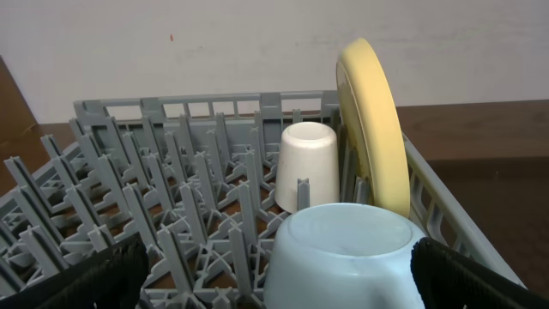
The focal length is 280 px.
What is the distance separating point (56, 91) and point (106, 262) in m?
0.676

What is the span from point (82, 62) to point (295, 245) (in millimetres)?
603

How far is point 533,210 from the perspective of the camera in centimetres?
32.1

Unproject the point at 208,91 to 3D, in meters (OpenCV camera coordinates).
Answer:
(-0.142, -0.132, 0.580)

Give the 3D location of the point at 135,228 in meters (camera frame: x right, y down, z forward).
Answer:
(-0.160, 0.083, 0.311)

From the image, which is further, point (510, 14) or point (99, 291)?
point (510, 14)

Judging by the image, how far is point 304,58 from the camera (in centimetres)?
54.7

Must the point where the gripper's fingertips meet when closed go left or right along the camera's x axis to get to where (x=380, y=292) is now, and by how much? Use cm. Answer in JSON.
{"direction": "right", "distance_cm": 5.3}

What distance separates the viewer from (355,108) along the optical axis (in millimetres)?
215

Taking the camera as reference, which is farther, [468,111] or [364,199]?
[468,111]

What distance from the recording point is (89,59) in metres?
0.548

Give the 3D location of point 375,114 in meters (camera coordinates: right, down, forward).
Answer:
(0.069, -0.028, 0.196)

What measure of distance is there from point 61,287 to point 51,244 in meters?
0.212

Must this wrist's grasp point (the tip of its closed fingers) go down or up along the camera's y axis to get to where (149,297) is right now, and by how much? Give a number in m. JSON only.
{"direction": "down", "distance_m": 0.091}

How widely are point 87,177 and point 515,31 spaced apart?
0.784 metres

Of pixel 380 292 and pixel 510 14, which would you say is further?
pixel 510 14

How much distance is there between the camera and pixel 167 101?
43.2 centimetres

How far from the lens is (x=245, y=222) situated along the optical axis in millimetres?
264

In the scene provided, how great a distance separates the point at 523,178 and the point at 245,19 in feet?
1.641

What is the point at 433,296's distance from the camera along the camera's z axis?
83 mm

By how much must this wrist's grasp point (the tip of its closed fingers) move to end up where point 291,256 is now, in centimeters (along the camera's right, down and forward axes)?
(0.9, 2.5, 6.7)

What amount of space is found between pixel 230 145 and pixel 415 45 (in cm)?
40.4

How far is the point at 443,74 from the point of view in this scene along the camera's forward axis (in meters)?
0.563

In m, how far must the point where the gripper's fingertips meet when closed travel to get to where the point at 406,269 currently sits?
0.090

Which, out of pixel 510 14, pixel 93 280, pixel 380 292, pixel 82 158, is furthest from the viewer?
pixel 510 14

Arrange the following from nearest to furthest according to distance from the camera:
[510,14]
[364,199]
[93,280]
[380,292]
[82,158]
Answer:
[93,280] → [380,292] → [364,199] → [82,158] → [510,14]

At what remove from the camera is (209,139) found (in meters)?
0.341
